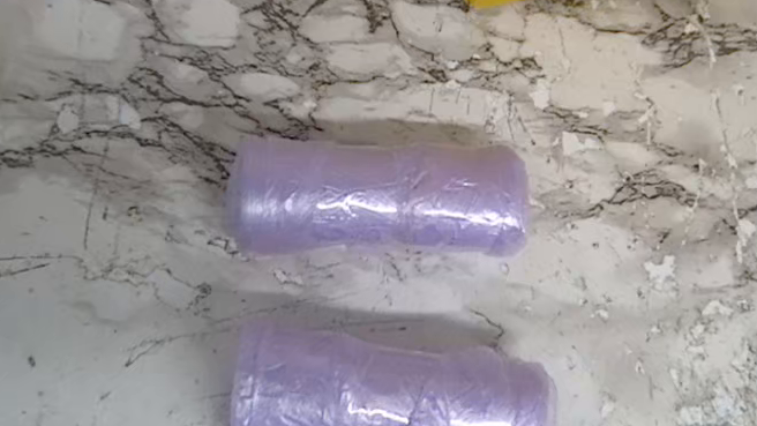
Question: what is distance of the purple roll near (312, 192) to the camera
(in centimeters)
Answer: 24.9

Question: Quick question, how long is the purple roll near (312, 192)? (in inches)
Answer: 4.0

